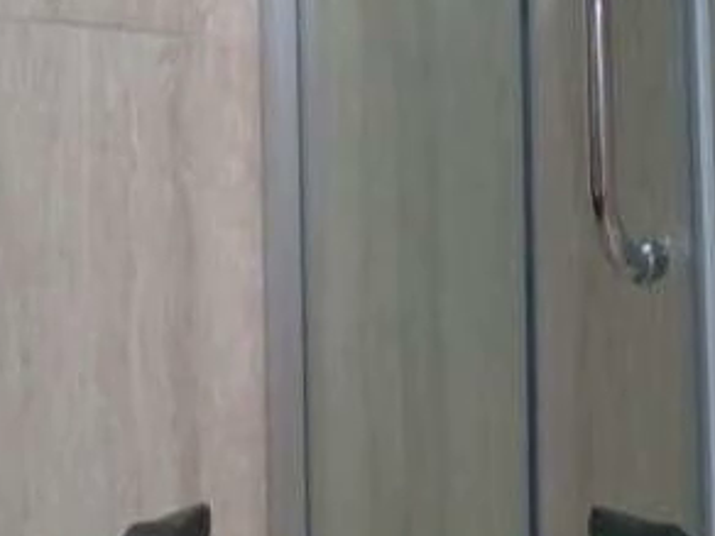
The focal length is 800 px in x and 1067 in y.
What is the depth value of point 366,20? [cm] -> 70.9 cm
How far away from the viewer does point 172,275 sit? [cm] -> 78.7 cm
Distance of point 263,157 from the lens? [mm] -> 826 mm
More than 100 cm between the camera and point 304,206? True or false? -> False
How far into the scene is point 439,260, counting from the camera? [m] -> 0.595 m
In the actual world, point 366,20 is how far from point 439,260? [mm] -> 204 mm
